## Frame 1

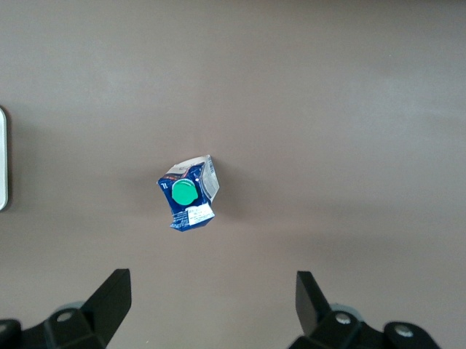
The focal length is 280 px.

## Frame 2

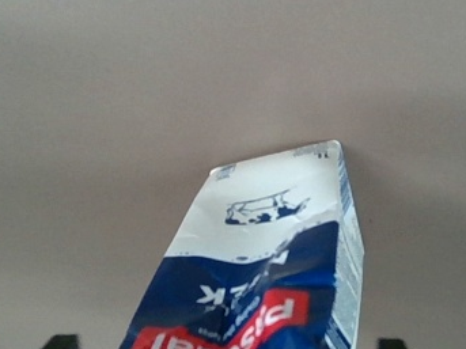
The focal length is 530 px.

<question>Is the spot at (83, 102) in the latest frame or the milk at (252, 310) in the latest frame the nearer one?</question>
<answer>milk at (252, 310) in the latest frame</answer>
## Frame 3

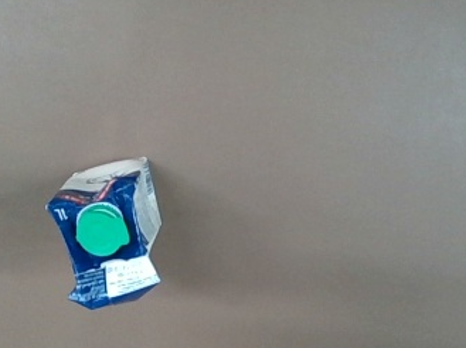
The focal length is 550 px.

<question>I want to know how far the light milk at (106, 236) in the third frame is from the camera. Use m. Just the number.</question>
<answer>0.346</answer>
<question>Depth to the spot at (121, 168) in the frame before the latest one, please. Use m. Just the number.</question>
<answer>0.312</answer>
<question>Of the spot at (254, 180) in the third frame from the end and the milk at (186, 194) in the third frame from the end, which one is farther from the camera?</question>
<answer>spot at (254, 180) in the third frame from the end</answer>
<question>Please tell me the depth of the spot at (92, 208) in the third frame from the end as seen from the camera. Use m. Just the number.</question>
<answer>0.575</answer>
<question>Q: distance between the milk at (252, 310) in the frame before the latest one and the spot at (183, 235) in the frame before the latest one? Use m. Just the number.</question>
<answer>0.076</answer>
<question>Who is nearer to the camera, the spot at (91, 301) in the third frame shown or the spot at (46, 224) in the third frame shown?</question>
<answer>spot at (91, 301) in the third frame shown</answer>
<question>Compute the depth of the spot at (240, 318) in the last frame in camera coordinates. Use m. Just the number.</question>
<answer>0.568</answer>
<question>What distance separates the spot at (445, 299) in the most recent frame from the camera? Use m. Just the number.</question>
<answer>0.591</answer>
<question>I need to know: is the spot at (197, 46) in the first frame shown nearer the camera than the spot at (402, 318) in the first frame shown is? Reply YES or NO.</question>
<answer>YES</answer>
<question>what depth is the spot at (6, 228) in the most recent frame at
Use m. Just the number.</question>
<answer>0.528</answer>
